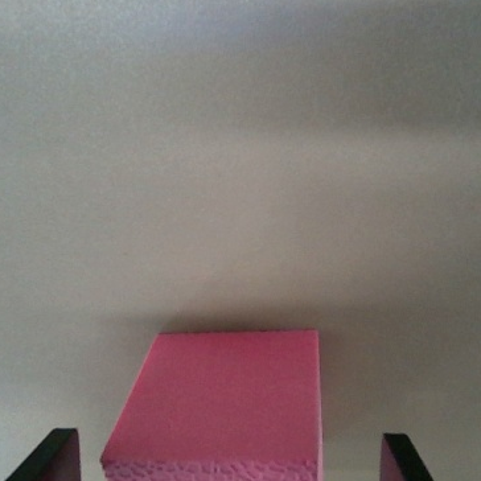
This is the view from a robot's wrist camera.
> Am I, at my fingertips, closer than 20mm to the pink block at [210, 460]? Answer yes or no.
no
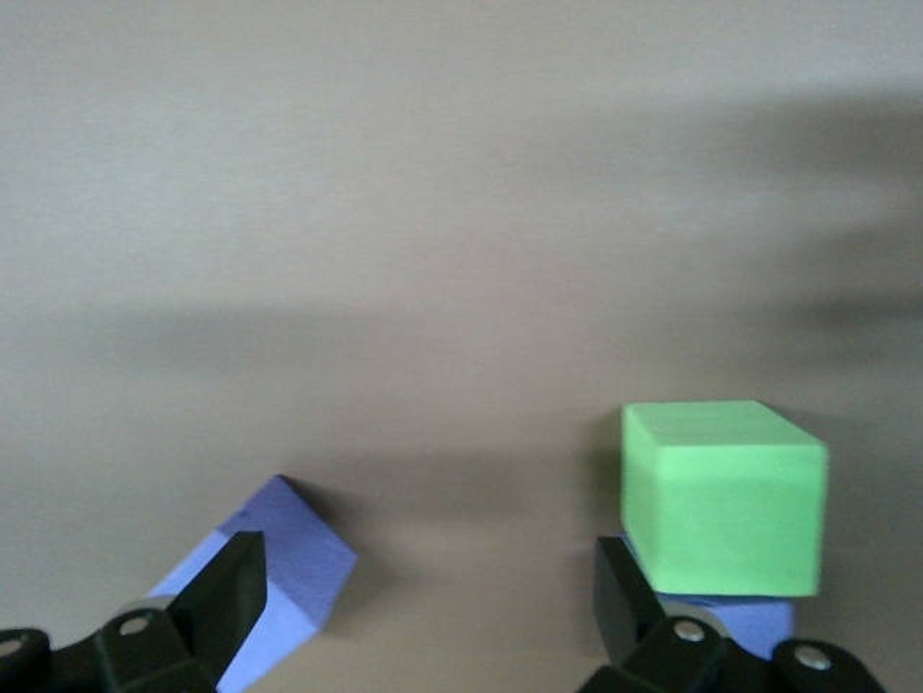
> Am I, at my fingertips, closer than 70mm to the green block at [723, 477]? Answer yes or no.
no
